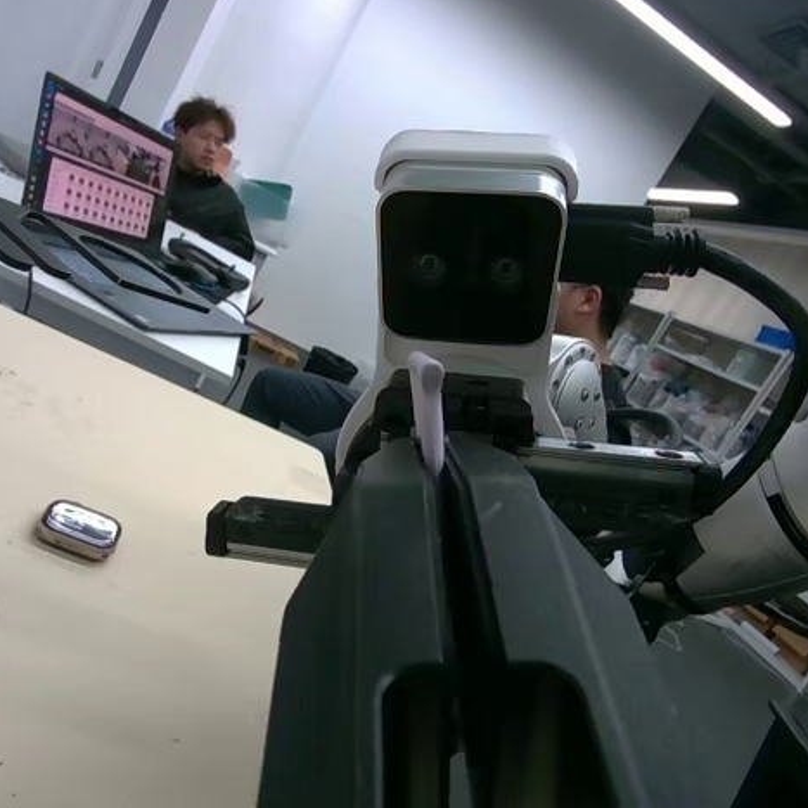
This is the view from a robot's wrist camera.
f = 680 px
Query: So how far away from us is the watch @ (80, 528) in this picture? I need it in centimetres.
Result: 35.7 centimetres or so.
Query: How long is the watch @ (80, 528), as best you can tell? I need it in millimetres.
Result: Estimated 41 millimetres.
